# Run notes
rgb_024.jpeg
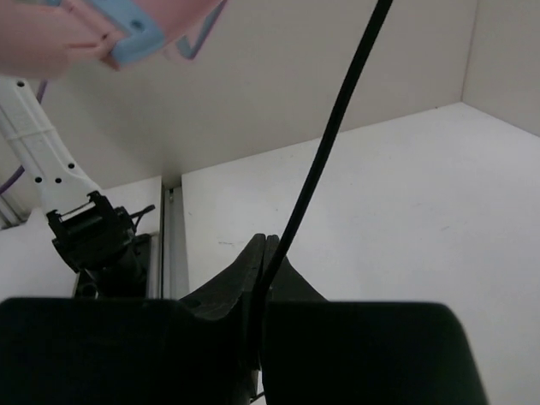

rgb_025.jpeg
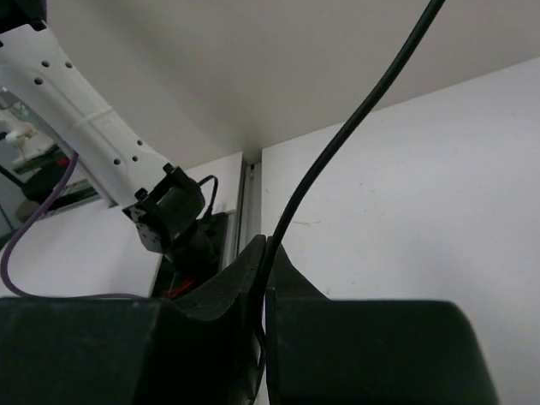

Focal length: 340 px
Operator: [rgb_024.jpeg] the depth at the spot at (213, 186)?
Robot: Its depth is about 68 cm.
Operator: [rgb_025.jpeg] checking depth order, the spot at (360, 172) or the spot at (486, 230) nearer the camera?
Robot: The spot at (486, 230) sits closer.
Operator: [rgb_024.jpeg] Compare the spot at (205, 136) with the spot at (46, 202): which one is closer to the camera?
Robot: The spot at (46, 202) is nearer the lens.
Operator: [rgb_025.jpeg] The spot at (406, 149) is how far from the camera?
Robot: 53 cm or so.
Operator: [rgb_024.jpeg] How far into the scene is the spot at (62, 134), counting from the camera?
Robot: Estimated at 64 cm.
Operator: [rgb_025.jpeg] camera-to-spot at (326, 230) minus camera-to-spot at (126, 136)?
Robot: 8 cm more distance.
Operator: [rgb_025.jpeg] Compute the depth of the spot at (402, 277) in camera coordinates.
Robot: Close to 36 cm.
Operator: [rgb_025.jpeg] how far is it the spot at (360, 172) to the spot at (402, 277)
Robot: Somewhere around 21 cm.
